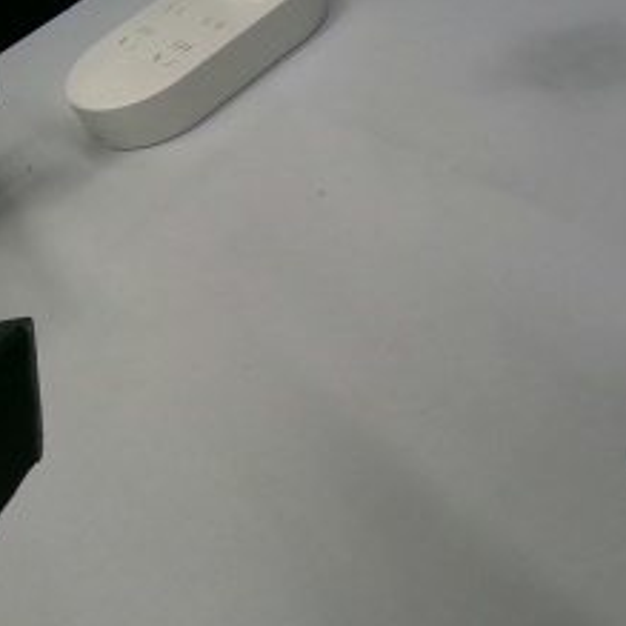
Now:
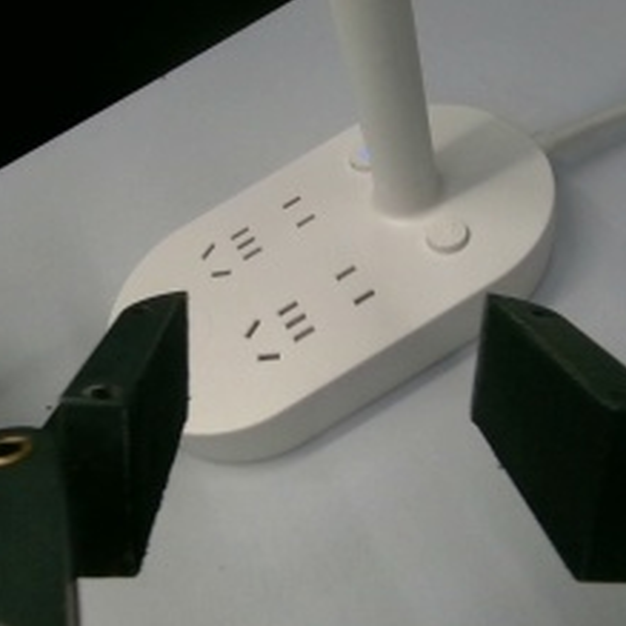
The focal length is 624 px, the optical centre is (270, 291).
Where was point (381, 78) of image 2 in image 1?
out of view
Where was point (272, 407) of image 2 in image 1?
[175, 78]
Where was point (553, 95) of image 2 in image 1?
out of view
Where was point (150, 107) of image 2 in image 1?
[66, 24]
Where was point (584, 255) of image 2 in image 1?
[347, 2]
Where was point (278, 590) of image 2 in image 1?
[197, 177]
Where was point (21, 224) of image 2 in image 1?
out of view
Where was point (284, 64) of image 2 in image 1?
out of view
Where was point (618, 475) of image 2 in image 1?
on the gripper
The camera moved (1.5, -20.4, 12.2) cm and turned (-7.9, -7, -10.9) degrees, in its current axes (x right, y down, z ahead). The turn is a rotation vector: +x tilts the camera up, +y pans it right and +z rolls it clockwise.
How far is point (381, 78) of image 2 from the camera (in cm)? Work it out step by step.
Match in image 1: out of view, so can't triangulate
Depth: about 17.9 cm
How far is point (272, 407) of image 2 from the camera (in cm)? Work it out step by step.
Match in image 1: (175, 78)
Lens distortion: small
With the camera's turn undone = (175, 78) rotated by (7.9, 7, 10.9) degrees = (301, -29)
Parallax in y = -29 - 407 = -436 px
Pixels from centre = -29 - 291 = -320 px
Depth = (focal length * move down - pixels from centre * move ahead) / parallax = (624 * (-20.4) - (-320) * 12.2) / (-436) = (-12729.6 - (-3904)) / (-436) = -8825.6 / (-436) = 20.2 cm
